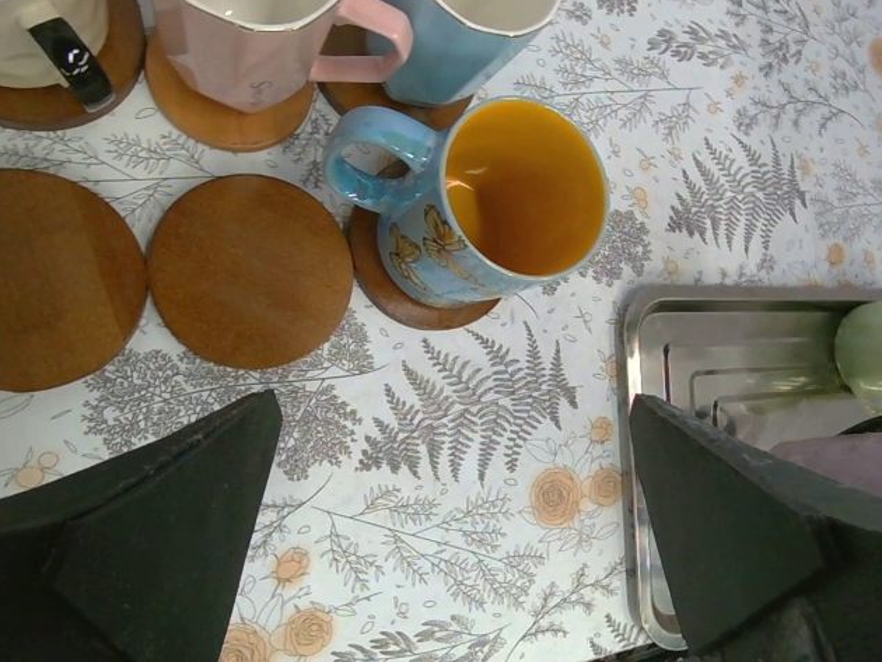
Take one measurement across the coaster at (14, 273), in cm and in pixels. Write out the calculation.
Physical size ≈ 10.9 cm
Edge pixels: (13, 170), (13, 391)
Size in pixels = 391 - 170 = 221 px
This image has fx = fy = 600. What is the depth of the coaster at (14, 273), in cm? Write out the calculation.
Distance from the camera = focal length * physical size / size in pixels = 600 * 10.9 / 221 = 29.6 cm
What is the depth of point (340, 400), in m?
0.356
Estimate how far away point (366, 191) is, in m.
0.329
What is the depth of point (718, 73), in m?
0.486
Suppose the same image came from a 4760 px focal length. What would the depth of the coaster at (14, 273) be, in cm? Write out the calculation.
Distance from the camera = focal length * physical size / size in pixels = 4760 * 10.9 / 221 = 234.8 cm
